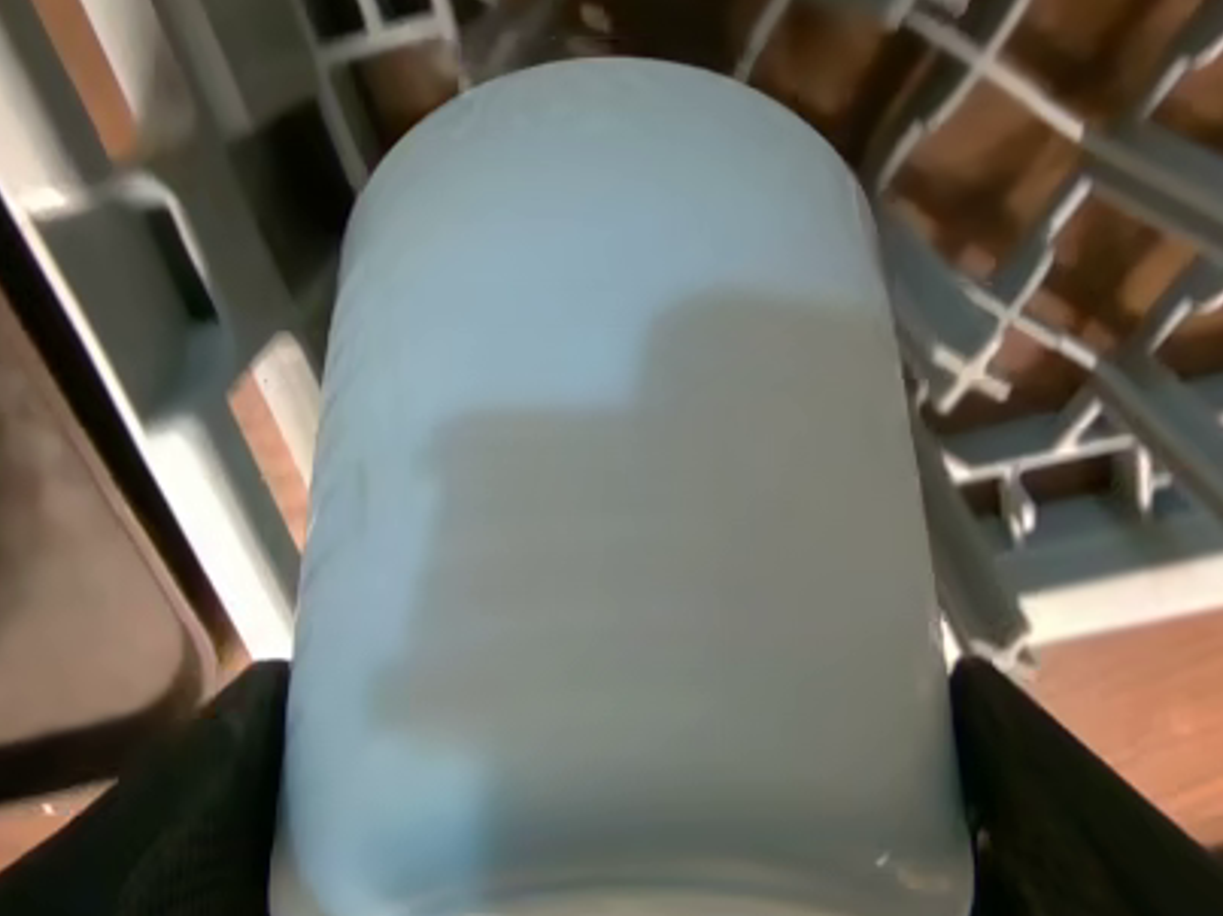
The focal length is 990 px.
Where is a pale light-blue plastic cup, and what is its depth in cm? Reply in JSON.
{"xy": [608, 423], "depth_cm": 8.1}
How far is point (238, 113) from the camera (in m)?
0.155
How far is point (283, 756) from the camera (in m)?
0.084
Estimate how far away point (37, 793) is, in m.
0.291
